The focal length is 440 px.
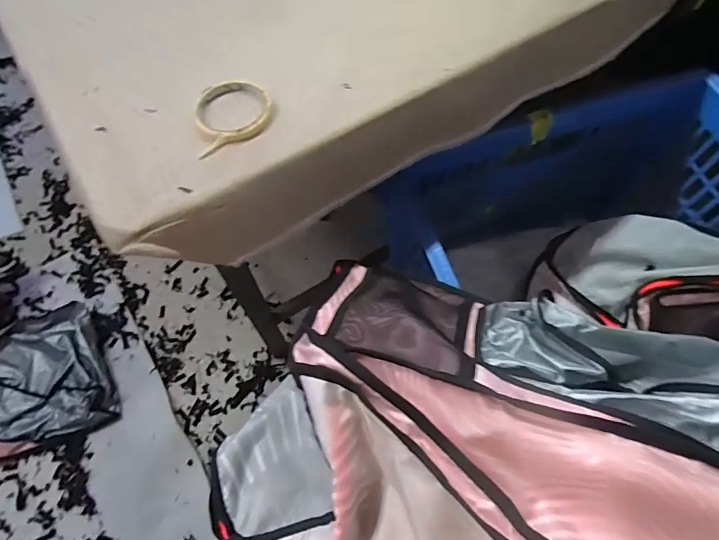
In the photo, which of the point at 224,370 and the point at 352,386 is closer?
the point at 352,386

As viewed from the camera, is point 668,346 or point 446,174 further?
point 446,174

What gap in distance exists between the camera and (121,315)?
3.833 ft

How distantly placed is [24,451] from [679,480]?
1.26 m

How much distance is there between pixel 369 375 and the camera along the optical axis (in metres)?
0.41

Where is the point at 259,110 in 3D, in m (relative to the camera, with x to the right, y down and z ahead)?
(-0.120, -0.192, 0.530)

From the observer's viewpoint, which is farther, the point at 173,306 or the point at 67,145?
the point at 173,306

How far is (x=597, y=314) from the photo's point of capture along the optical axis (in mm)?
827

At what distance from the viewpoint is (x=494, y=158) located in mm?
879

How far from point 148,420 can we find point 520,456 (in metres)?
0.96

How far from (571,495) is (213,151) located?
1.581 ft

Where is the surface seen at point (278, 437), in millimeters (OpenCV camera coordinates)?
(-94, 195, 509)

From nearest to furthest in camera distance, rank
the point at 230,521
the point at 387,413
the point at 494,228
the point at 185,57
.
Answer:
the point at 387,413 < the point at 230,521 < the point at 185,57 < the point at 494,228

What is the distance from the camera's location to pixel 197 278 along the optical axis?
4.059 ft

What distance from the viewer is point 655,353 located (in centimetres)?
47.5

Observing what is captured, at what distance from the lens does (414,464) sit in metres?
0.37

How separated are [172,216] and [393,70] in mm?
362

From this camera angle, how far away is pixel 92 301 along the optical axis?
3.926ft

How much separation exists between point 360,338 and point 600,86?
769 mm

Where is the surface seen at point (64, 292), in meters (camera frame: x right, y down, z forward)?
(-0.810, 0.063, 1.203)

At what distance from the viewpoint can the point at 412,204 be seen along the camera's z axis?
0.83 meters

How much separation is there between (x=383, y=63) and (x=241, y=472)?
0.55m

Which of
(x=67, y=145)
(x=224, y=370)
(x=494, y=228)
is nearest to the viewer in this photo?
(x=67, y=145)
